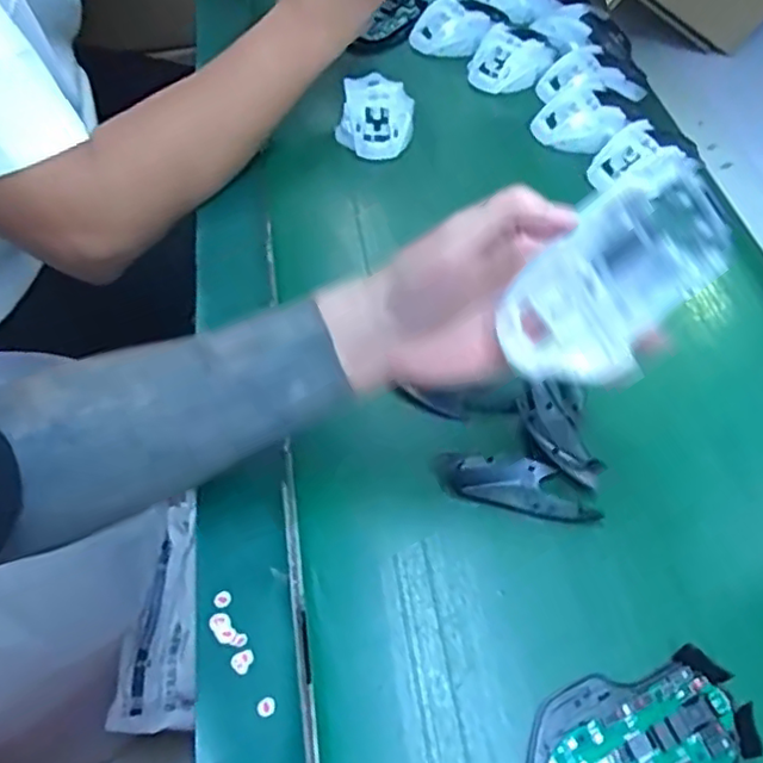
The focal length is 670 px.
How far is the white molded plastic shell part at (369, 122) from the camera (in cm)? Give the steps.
Edge pixels: (374, 72), (374, 161)
Real size ≈ 8.1 cm
Apparent size = 161 − 72 = 89 px
Depth = focal length × real size / apparent size = 670 × 8.1 / 89 = 61.0 cm
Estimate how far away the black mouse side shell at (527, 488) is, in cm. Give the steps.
Edge pixels: (437, 468), (601, 512)
Real size ≈ 10.4 cm
Apparent size = √((601 − 437)² + (512 − 468)²) = 170 px
Depth = focal length × real size / apparent size = 670 × 10.4 / 170 = 41.0 cm
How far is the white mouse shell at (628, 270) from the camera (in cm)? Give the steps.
Edge pixels: (701, 176), (520, 377)
Real size ≈ 13.1 cm
Apparent size = √((701 − 520)² + (377 − 176)²) = 270 px
Depth = focal length × real size / apparent size = 670 × 13.1 / 270 = 32.5 cm
